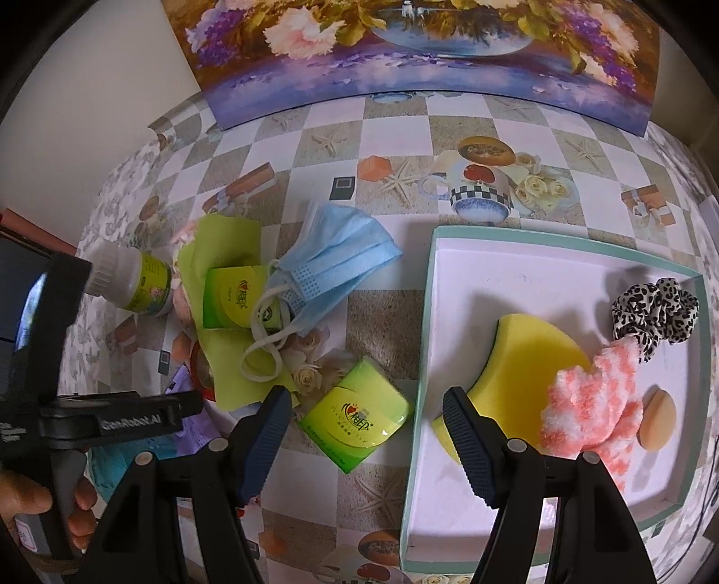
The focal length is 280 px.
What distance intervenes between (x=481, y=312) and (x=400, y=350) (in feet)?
0.195

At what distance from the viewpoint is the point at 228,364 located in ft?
0.604

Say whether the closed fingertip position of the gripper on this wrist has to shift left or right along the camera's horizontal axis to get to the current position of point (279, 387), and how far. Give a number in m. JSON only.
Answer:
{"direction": "left", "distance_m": 0.037}

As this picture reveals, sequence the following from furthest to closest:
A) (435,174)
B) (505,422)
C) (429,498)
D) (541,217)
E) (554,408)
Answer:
(435,174) > (541,217) > (429,498) > (505,422) > (554,408)

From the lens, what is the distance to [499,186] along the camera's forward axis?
0.186 meters

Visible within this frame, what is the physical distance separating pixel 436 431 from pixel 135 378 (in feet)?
1.041

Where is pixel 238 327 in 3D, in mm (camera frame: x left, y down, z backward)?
(88, 8, -180)

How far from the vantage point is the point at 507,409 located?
12.9cm

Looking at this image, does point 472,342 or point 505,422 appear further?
point 472,342

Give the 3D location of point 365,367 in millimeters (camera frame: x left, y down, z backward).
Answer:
(-1, 30, -160)

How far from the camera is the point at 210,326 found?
18.0 cm

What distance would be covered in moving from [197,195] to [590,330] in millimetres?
407

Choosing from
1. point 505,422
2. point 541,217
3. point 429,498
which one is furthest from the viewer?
point 541,217

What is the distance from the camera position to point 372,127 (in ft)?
0.731

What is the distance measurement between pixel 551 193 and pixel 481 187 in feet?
0.210

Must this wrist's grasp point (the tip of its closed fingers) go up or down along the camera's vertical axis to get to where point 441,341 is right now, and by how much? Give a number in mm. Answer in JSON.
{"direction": "up", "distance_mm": 20}

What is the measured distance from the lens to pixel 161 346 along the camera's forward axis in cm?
22.8

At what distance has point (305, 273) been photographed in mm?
162

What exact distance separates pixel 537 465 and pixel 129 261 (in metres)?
0.292

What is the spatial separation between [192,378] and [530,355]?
0.245m

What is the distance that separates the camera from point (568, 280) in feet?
0.526

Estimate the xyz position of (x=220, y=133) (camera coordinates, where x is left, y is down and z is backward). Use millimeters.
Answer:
(200, -255, -282)

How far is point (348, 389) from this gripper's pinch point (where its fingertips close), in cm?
3.2

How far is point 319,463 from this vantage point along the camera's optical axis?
0.176m

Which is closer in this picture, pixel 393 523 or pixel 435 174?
pixel 393 523

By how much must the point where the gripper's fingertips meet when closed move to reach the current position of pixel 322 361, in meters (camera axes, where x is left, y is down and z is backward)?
(0.030, -0.005, -0.061)

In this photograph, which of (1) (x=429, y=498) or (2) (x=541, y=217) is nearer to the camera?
(1) (x=429, y=498)
